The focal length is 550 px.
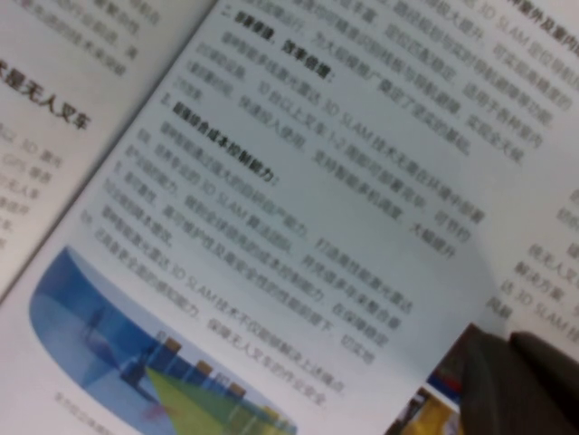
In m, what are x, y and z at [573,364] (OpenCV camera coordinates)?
(0.052, 0.025, 0.101)

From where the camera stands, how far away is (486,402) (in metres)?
0.099

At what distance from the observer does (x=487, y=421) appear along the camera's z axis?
97 millimetres

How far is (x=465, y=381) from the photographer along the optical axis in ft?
0.386

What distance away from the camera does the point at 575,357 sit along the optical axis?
0.120 m

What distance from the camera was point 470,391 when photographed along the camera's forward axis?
0.113 metres

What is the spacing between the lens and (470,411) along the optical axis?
0.112 meters

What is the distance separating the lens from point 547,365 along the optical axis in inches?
3.93

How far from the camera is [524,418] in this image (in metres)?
0.084

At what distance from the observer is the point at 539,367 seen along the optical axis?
0.100 meters
